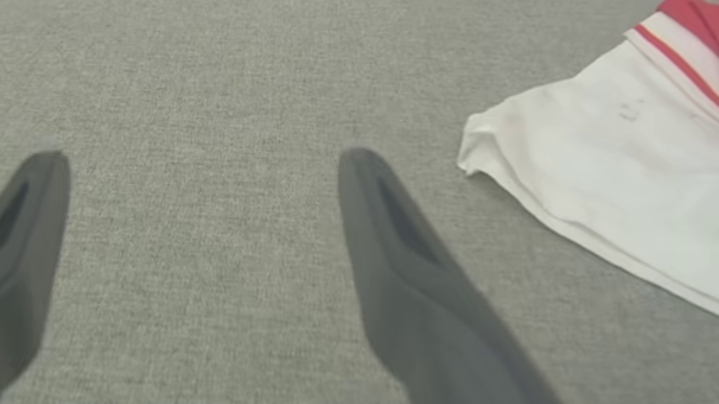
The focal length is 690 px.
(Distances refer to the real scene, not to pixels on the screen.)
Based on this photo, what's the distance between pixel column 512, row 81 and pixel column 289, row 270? about 143 millimetres
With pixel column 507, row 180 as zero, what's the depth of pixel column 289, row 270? about -35 millimetres
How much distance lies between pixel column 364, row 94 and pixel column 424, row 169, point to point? about 50 millimetres
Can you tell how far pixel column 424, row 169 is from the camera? about 249 millimetres
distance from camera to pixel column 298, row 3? about 352 millimetres
